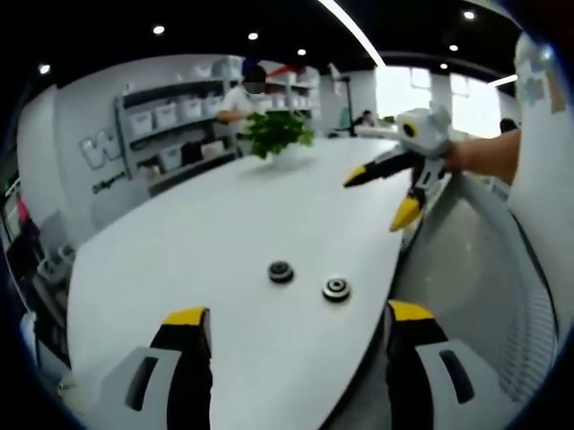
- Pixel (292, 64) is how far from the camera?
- 319.8cm
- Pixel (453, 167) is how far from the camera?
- 21.4cm
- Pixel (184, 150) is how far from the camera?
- 203.9cm
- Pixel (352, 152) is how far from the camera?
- 111.2cm
